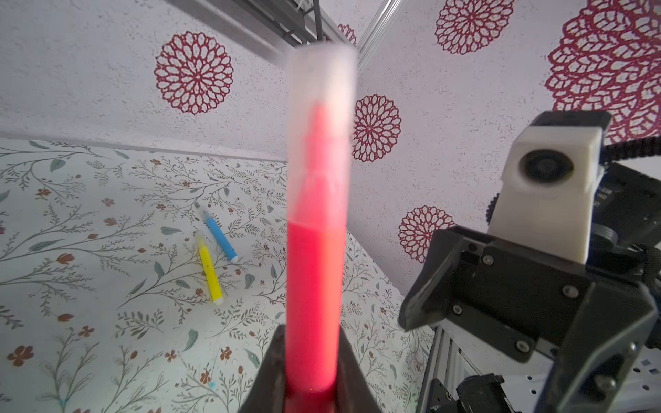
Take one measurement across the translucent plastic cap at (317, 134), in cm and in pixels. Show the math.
Physical size ≈ 1.4 cm
Edges: (288, 134), (350, 135)
Size in pixels = √((350 - 288)² + (135 - 134)²) = 62 px
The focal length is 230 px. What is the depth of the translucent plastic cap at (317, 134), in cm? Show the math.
Depth = focal length · physical size / size in pixels = 230 · 1.4 / 62 = 5.2 cm
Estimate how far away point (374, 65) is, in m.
0.761
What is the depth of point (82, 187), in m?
0.368
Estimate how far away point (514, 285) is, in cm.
15.2
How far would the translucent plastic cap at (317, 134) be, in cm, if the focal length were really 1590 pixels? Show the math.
Depth = focal length · physical size / size in pixels = 1590 · 1.4 / 62 = 35.9 cm
